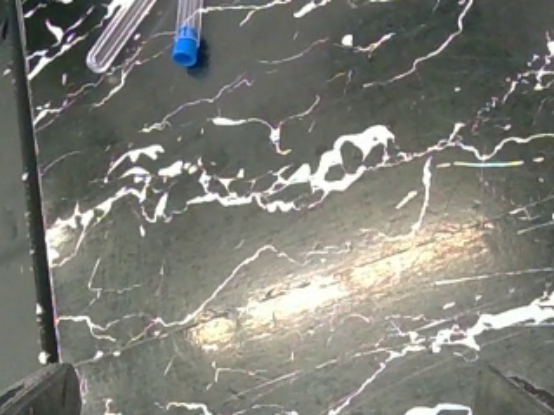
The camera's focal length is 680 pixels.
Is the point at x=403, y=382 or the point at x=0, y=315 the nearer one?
The point at x=403, y=382
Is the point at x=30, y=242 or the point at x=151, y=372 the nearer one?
The point at x=151, y=372
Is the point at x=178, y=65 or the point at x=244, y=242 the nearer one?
The point at x=244, y=242
